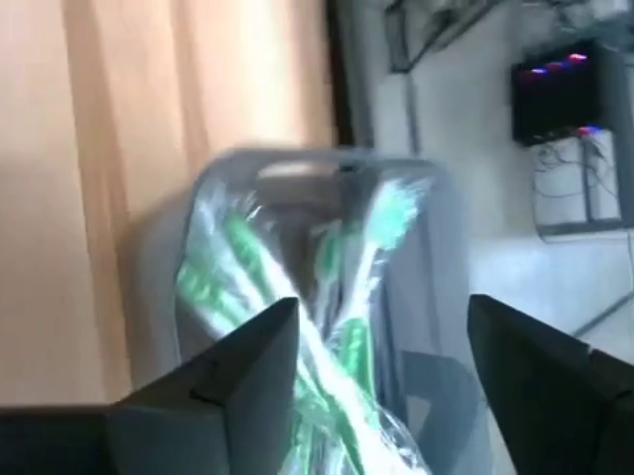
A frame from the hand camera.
**Which is more close to camera, the spot at pixel <348, 228> or the spot at pixel <596, 317>?**
The spot at pixel <348, 228>.

**Please compare the spot at pixel <70, 343> and the spot at pixel <441, 312> and say which is nearer to the camera.**
The spot at pixel <70, 343>.

**Depth to the spot at pixel <321, 302>, please. Answer in cm.**
About 17.3 cm.

